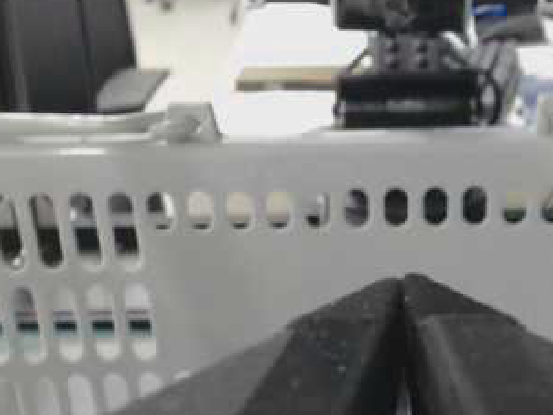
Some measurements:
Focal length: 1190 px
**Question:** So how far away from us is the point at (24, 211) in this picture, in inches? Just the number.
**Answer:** 15

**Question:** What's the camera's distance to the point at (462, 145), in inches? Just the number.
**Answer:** 14

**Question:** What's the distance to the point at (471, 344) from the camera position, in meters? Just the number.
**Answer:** 0.12

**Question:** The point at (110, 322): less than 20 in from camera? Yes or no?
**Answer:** Yes.

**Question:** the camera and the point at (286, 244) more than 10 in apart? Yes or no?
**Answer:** Yes.

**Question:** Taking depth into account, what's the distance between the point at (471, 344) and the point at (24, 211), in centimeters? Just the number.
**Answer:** 29

